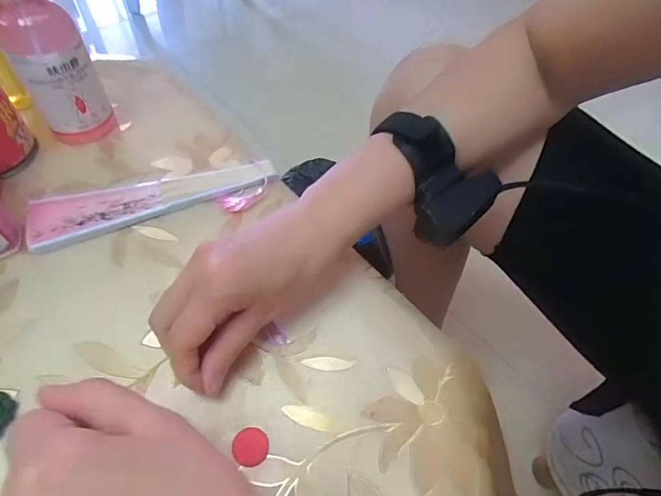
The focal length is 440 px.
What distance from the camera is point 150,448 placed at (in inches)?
6.38

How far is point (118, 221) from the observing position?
366mm

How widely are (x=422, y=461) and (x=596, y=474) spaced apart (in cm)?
37.5

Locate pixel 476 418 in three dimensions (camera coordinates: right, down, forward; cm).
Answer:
(9.8, 11.5, 29.7)

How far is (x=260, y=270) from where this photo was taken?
0.263 meters

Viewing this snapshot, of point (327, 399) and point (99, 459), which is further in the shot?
point (327, 399)

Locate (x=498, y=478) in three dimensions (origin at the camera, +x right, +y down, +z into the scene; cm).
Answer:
(10.8, 14.8, 28.3)

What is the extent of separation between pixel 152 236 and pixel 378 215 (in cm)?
19.3

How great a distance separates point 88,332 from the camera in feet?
1.052

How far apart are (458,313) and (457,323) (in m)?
0.019

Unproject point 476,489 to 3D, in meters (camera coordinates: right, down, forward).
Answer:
(0.090, 0.148, 0.271)

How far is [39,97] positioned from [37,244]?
5.34 inches

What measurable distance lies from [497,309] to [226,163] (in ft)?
1.985

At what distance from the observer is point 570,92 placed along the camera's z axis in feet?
1.103

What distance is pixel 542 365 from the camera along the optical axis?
801 mm

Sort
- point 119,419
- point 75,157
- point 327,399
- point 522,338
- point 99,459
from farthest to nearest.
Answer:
point 522,338 → point 75,157 → point 327,399 → point 119,419 → point 99,459

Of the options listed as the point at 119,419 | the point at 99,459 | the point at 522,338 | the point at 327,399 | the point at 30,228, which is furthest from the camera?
the point at 522,338

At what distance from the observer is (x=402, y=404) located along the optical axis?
0.299 metres

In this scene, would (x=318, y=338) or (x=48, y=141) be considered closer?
(x=318, y=338)

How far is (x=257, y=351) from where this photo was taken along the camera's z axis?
31.6cm

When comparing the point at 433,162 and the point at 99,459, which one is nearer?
the point at 99,459

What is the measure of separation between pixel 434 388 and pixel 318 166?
0.498m

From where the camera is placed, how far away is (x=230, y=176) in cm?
40.2
